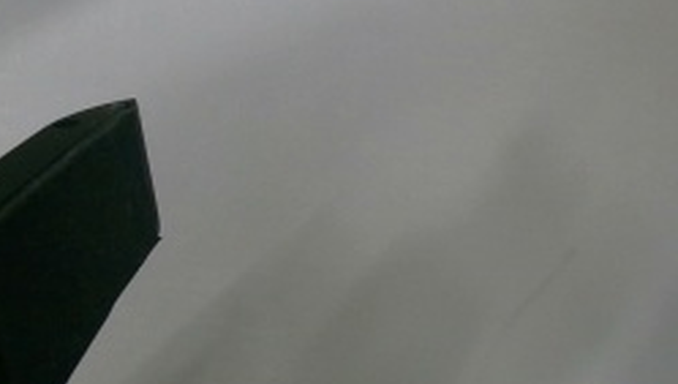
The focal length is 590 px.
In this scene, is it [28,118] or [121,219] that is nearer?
[121,219]

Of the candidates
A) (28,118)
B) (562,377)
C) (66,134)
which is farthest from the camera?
(28,118)

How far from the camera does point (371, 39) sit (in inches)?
6.48

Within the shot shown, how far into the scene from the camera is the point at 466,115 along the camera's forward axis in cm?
15.4

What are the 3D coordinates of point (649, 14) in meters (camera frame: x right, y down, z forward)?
(0.095, -0.054, 0.170)

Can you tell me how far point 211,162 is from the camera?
14.7cm

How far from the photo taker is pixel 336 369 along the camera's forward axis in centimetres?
12.6

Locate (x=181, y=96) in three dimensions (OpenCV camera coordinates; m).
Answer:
(-0.041, -0.025, 0.156)

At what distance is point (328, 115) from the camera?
0.503 ft

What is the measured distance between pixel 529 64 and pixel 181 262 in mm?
106

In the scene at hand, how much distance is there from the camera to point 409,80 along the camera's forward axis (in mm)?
158

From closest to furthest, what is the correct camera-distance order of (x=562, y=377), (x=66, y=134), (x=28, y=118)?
(x=66, y=134) < (x=562, y=377) < (x=28, y=118)

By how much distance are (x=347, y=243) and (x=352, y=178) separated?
1.7cm

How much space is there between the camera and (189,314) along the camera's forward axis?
131 millimetres

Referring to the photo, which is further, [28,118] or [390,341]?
[28,118]

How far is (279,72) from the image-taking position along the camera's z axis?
15.9cm

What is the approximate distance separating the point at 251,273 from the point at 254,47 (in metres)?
0.06

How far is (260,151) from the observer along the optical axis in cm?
14.9

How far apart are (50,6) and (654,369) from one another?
180 millimetres

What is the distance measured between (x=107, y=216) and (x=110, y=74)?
8.7 centimetres

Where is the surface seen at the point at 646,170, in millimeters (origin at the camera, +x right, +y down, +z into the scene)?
(80, -5, 147)

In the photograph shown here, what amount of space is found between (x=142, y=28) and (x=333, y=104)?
0.06 meters

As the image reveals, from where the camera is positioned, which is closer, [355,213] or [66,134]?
[66,134]
